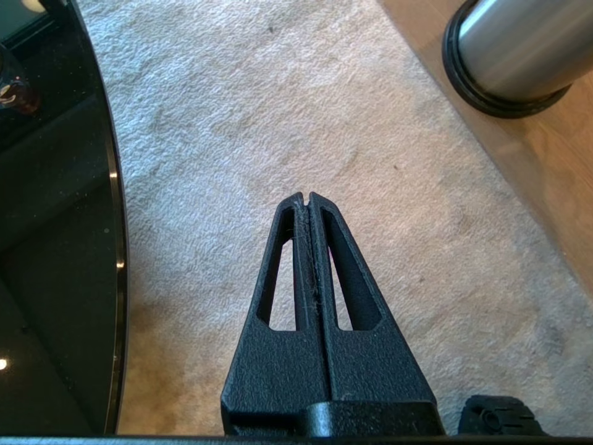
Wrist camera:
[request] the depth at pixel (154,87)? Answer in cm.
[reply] approx. 66.8 centimetres
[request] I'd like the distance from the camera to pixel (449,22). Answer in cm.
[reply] approx. 72.1 centimetres
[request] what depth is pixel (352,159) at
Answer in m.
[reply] approx. 0.682 metres
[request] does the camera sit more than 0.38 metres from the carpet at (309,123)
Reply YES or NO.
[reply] YES
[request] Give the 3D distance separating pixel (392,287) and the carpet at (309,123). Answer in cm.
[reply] approx. 30.3 centimetres
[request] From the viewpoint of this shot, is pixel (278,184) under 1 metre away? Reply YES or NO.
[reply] YES
